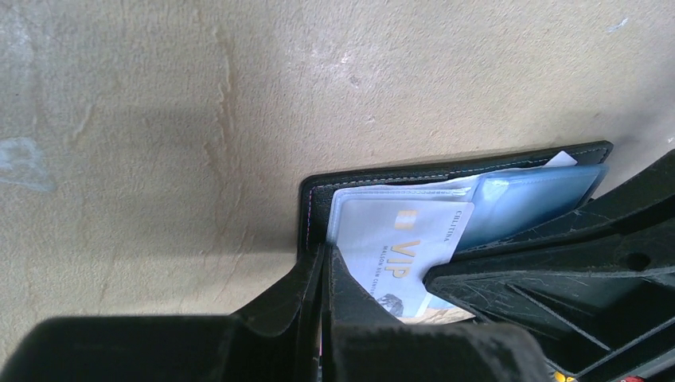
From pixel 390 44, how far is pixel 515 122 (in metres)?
0.070

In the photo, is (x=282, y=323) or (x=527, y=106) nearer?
(x=282, y=323)

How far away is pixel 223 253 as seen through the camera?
13.4 cm

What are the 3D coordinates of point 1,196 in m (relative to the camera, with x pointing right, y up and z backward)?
(-0.090, -0.001, -0.089)

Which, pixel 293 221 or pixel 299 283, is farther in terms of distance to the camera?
pixel 293 221

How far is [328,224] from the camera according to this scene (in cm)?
13.6

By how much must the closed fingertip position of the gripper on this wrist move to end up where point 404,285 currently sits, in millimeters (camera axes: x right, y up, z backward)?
(40, -22, -27)

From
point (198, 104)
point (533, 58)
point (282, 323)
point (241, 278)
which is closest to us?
point (282, 323)

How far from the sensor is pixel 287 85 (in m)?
0.094

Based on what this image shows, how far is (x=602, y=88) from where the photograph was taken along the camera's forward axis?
0.139 m

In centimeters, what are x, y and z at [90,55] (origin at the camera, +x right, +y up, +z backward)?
(-5.5, 3.0, -7.4)

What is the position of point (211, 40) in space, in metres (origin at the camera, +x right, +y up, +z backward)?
(-0.031, 0.036, -0.080)

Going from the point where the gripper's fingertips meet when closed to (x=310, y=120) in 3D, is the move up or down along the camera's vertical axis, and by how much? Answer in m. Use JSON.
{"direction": "up", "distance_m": 0.047}

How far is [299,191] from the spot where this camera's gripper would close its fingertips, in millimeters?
36

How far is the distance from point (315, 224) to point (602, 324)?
0.132 meters

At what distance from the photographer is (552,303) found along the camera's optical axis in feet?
0.498

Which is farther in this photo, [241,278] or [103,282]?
[241,278]

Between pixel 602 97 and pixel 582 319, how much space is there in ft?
0.318

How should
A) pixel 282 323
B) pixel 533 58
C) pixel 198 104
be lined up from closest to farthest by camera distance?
pixel 282 323 < pixel 198 104 < pixel 533 58

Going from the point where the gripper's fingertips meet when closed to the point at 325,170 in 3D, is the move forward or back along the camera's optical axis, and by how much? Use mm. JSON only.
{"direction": "back", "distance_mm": 28}

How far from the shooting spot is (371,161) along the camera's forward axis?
125mm

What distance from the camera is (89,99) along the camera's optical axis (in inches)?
3.14

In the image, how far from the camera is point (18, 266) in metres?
0.106

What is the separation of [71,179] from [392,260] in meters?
0.123

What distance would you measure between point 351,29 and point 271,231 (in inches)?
3.11

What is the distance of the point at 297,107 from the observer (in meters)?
0.099

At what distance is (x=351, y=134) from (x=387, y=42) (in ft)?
0.101
